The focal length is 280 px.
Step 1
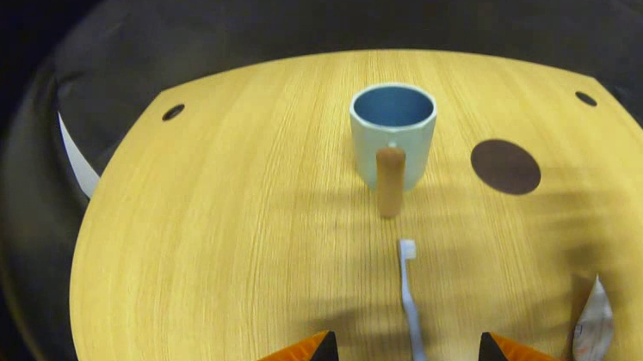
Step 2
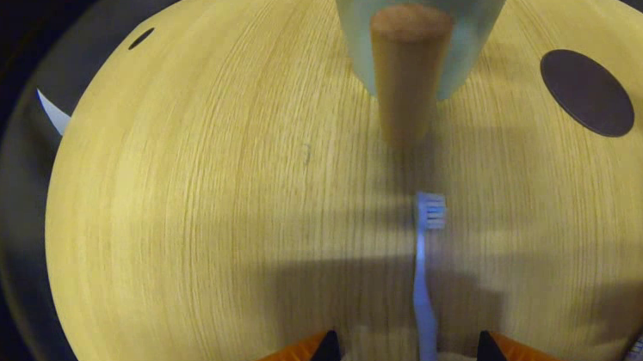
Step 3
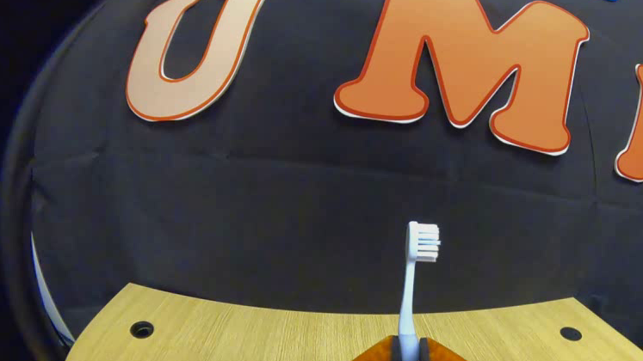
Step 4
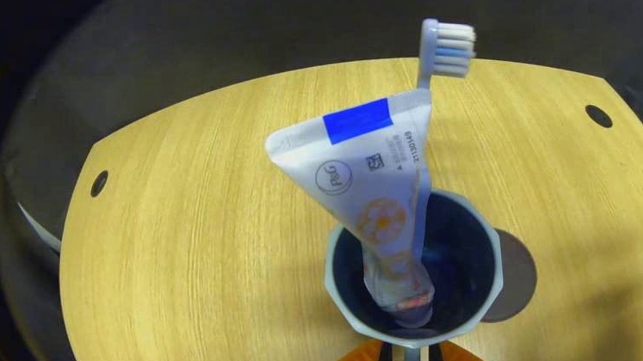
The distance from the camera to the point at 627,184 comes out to 21 centimetres.
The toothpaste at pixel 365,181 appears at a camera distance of 8 centimetres.
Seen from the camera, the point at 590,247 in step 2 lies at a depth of 11 centimetres.
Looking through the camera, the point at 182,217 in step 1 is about 30 centimetres away.
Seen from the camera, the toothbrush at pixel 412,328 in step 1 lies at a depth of 17 centimetres.
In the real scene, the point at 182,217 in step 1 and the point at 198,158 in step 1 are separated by 10 centimetres, point to point.
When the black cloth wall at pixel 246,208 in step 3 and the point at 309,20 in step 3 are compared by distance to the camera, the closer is the point at 309,20 in step 3.
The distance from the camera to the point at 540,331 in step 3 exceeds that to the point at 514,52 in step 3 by 7 centimetres.
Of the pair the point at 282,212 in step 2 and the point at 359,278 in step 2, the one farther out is the point at 282,212 in step 2.
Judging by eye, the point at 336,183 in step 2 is 17 centimetres from the camera.
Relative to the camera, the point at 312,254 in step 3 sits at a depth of 43 centimetres.
